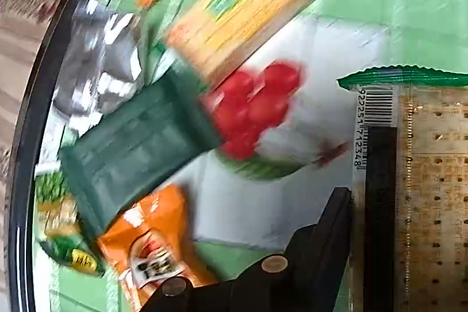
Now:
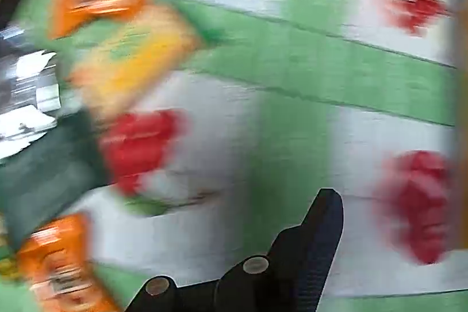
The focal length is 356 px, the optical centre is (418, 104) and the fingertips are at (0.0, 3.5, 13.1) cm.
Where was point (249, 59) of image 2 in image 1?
[373, 2]
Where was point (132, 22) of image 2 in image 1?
out of view
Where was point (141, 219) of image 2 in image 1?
[255, 185]
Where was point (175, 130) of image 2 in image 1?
[295, 82]
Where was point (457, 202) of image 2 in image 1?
out of view
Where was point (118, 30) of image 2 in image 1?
out of view
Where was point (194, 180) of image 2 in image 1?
[320, 135]
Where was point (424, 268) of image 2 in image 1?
out of view
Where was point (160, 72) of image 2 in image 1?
[274, 21]
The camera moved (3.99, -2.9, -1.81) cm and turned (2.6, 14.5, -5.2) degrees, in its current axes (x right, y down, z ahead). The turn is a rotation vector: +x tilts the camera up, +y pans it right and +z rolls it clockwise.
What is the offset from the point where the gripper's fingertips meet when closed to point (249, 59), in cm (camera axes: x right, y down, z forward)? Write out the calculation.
In image 1: (373, 2)
Lens distortion: noticeable, but triangulation still works here
Corrected for the turn = (373, 2) rotated by (-2.6, -14.5, 5.2) degrees = (287, 5)
Disparity in y = 5 - 59 = -54 px
Pixels from centre = 5 - 104 = -99 px
Depth = (focal length * move down - pixels from centre * move ahead) / disparity = (356 * (-2.9) - (-99) * (-1.81)) / (-54) = (-1032.4 - 179.19) / (-54) = -1211.59 / (-54) = 22.4 cm
Right of the camera ≈ -11.7 cm
Down from the camera ≈ -3.2 cm
From the fingertips = (right, down, depth) - fingertips = (-11.7, -3.2, 22.4) - (0.0, 3.5, 13.1) = (-11.7, -6.7, 9.3) cm
If I closed now, would that point be between the fingertips? no
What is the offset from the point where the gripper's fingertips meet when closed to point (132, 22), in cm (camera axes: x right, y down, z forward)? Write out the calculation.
In image 1: out of view, so can't triangulate
Estimated depth ≈ 17.2 cm
Right of the camera ≈ -18.8 cm
Down from the camera ≈ -5.4 cm
From the fingertips = (right, down, depth) - fingertips = (-18.8, -5.4, 17.2) - (0.0, 3.5, 13.1) = (-18.8, -8.9, 4.1) cm
If I closed now, would that point be between the fingertips? no
